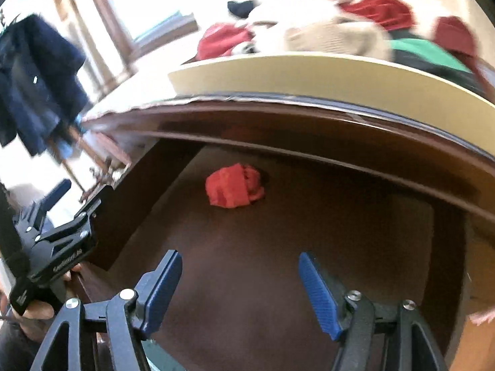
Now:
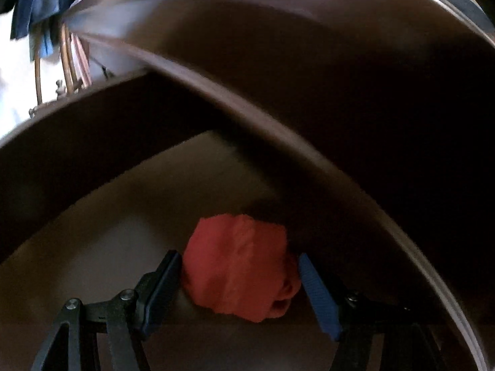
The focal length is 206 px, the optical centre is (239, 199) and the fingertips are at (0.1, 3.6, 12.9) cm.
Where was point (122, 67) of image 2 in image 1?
[145, 139]
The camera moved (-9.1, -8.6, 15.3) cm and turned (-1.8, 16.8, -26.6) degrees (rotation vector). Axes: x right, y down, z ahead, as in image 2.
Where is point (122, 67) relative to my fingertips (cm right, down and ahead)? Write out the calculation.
Same point in image 1: (145, 139)
Lens distortion: too large to triangulate
Depth ~ 15.9 cm
Right of the camera ~ -12.4 cm
Down from the camera ~ -13.9 cm
Offset = (right, down, depth) - fingertips = (-12.4, -13.9, 15.9) - (0.1, 3.6, 12.9) = (-12.5, -17.5, 3.0) cm
Would closing now pinch that exact spot? no
